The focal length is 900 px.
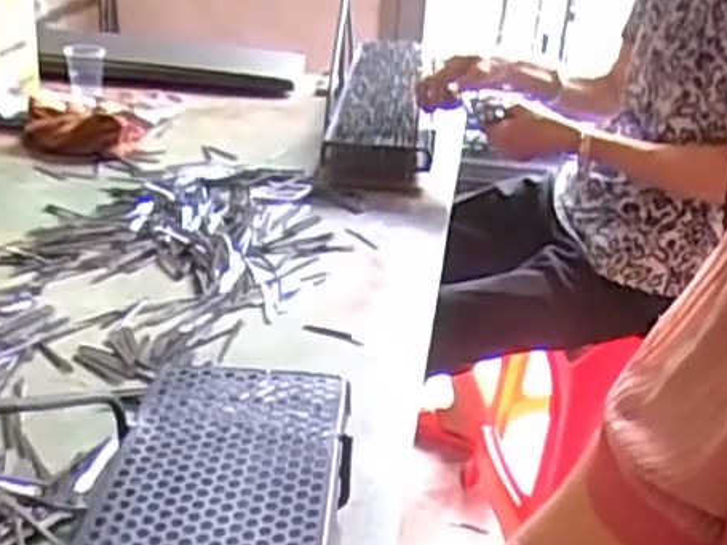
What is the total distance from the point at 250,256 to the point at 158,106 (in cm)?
70.5

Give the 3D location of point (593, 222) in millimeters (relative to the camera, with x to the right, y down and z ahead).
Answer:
(312, -67, 1215)

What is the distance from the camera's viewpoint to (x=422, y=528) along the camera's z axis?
150.8 cm

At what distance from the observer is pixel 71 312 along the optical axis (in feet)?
2.934

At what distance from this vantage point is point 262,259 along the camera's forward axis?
3.440 feet

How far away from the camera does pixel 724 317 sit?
0.292 metres

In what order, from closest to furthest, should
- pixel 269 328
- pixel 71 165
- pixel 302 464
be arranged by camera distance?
pixel 302 464 → pixel 269 328 → pixel 71 165

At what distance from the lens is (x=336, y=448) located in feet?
2.011

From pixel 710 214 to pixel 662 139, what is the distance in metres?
0.117

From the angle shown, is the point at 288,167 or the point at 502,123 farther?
the point at 288,167

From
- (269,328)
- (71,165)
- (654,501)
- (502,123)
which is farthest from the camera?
(71,165)

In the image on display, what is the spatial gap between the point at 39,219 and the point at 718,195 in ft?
2.810

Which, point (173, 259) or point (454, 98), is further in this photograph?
point (454, 98)

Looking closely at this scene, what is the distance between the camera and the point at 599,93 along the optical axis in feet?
4.452

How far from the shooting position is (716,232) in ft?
3.719

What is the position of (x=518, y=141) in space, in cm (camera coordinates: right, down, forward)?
(20.3, -17.2, 117.4)

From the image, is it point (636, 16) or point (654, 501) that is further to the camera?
point (636, 16)

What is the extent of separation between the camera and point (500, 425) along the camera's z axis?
1.680 meters

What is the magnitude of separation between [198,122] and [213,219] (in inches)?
21.66

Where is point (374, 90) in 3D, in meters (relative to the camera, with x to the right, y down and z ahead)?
(0.018, -0.300, 1.478)

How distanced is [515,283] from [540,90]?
0.406m

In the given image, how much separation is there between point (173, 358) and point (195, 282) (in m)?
0.157

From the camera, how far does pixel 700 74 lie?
1.116 metres
